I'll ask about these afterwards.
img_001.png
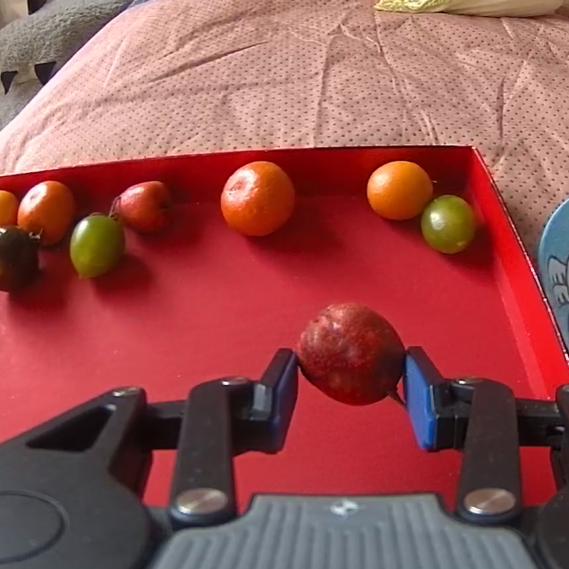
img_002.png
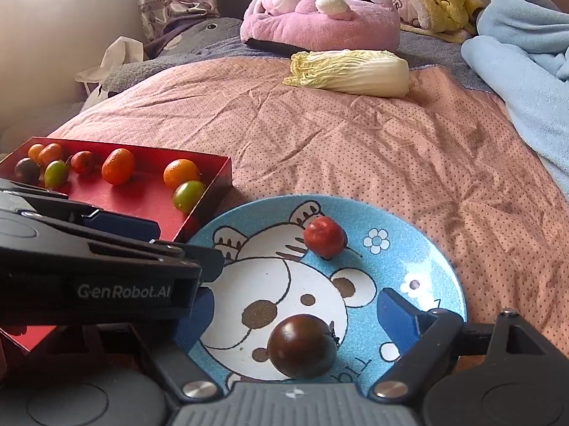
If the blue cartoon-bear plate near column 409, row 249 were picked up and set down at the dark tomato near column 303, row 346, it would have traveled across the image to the left.
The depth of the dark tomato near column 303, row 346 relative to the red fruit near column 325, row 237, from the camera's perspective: closer.
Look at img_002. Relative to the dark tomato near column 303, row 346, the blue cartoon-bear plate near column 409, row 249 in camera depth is farther.
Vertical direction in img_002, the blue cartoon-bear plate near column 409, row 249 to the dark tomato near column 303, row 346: down.
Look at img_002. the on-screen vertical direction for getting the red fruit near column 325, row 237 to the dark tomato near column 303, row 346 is down
